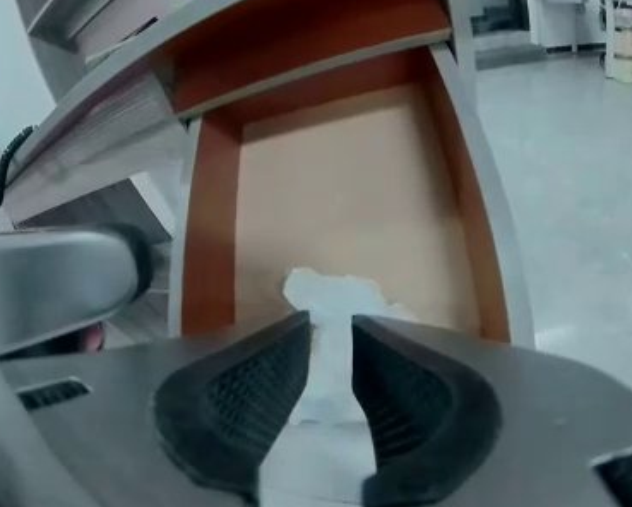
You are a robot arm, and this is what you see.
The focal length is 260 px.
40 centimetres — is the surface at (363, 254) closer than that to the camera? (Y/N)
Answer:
Y.
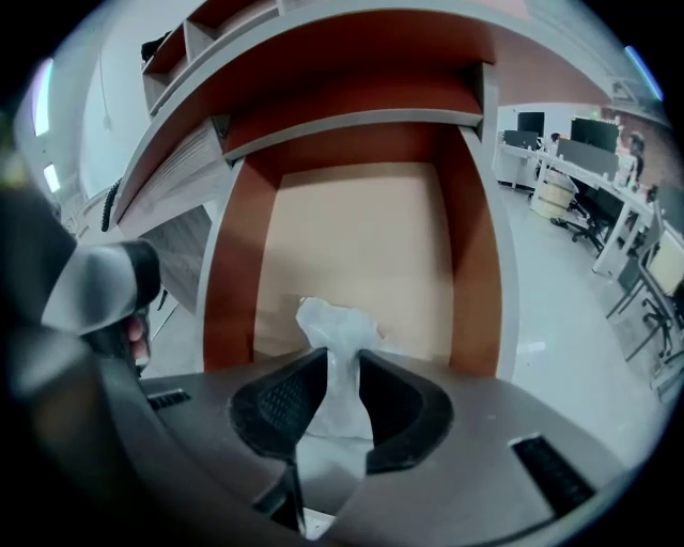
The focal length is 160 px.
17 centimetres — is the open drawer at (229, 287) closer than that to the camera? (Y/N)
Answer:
Y.
